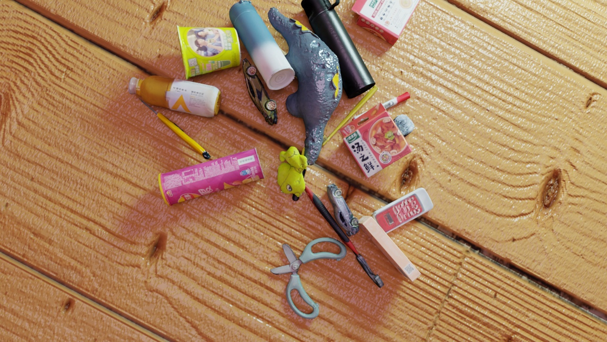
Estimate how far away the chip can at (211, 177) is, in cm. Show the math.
Edges: (159, 189), (260, 161)
Physical span parallel to the image plane ≈ 22.1 cm
Span in pixels = sqrt((260 - 159)^2 + (189 - 161)^2) = 105 px
Focal length ≈ 440 px
Depth = focal length * physical span / span in pixels = 440 * 22.1 / 105 = 92.6 cm
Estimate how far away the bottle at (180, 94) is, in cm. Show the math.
Edges: (128, 85), (220, 103)
Physical span parallel to the image plane ≈ 20.1 cm
Span in pixels = sqrt((220 - 128)^2 + (103 - 85)^2) = 94 px
Depth = focal length * physical span / span in pixels = 440 * 20.1 / 94 = 94.1 cm
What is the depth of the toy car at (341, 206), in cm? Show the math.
Edges: (327, 185), (355, 234)
Physical span parallel to the image plane ≈ 12.1 cm
Span in pixels = sqrt((355 - 327)^2 + (234 - 185)^2) = 56 px
Depth = focal length * physical span / span in pixels = 440 * 12.1 / 56 = 95.1 cm
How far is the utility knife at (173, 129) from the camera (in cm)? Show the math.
Edges: (141, 99), (209, 158)
Physical span parallel to the image plane ≈ 19.6 cm
Span in pixels = sqrt((209 - 141)^2 + (158 - 99)^2) = 90 px
Depth = focal length * physical span / span in pixels = 440 * 19.6 / 90 = 95.8 cm
